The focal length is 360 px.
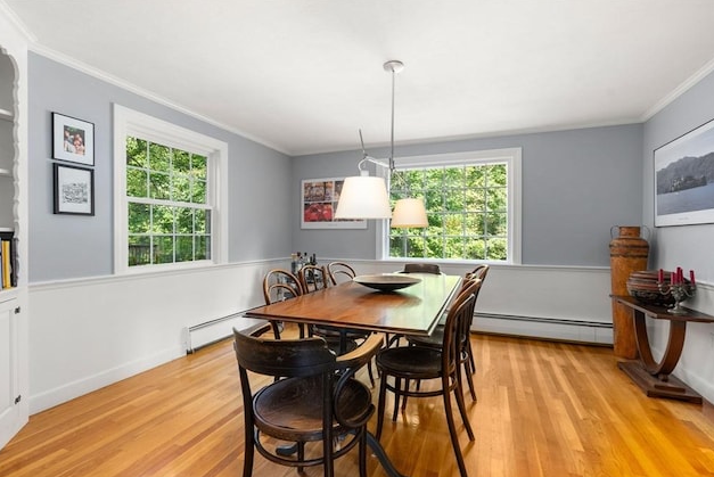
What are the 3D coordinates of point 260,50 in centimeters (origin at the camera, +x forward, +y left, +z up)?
(239, 65, 126)

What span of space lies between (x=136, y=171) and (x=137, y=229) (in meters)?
0.52

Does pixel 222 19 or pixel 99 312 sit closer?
pixel 222 19

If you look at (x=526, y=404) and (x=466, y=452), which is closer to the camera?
(x=466, y=452)

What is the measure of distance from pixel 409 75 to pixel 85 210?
2642mm

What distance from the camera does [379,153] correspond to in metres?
4.86

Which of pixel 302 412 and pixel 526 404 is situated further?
pixel 526 404

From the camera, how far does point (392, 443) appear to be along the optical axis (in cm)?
204

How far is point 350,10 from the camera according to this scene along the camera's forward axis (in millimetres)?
1963

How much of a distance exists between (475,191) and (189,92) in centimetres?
334

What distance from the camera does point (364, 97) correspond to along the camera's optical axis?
126 inches

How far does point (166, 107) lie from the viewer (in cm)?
331

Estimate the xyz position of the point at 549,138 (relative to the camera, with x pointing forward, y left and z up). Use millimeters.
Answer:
(4075, -2194, 1143)

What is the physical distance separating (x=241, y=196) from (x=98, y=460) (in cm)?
294

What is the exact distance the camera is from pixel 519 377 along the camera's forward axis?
2976mm

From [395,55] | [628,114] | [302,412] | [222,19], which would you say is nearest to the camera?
[302,412]

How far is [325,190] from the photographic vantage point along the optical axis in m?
5.14

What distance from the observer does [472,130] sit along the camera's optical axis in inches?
164

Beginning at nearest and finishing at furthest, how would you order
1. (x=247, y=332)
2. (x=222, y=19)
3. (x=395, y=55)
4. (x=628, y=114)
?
1. (x=247, y=332)
2. (x=222, y=19)
3. (x=395, y=55)
4. (x=628, y=114)

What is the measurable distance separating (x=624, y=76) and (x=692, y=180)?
38.7 inches

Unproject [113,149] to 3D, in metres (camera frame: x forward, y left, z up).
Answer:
(2.85, 1.95, 0.71)

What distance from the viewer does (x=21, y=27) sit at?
6.96 ft

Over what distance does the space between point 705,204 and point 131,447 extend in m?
4.16
